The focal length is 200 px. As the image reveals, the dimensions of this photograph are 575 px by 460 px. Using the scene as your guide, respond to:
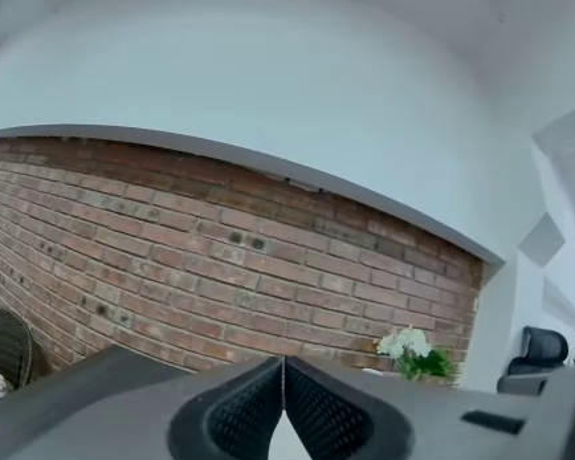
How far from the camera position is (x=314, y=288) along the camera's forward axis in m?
0.606

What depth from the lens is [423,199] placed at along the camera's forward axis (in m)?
0.596

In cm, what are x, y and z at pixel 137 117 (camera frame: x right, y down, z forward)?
(-46.7, -37.3, 50.8)

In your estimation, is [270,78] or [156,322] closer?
[156,322]

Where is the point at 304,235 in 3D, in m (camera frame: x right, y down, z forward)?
(0.053, 0.016, 0.640)

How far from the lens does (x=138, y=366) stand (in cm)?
39.6

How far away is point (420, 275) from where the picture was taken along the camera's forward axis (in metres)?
0.683

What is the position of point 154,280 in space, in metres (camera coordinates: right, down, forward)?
(-0.412, 0.148, 0.532)

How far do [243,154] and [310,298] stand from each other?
47.9cm

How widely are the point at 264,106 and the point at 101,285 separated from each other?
30.68 inches

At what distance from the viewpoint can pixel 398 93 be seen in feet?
2.294

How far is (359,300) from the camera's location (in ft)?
2.038

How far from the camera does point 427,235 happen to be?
72.7cm

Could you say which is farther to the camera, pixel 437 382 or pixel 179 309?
pixel 437 382

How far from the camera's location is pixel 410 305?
64.8cm

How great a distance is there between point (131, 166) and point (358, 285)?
0.899 m

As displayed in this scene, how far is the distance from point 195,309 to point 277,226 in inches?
14.29

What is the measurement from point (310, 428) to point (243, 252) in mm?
551

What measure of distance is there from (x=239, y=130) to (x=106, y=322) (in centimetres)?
73.8

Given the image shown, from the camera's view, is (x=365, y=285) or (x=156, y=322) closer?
(x=156, y=322)

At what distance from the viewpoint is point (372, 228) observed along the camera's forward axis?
688 mm
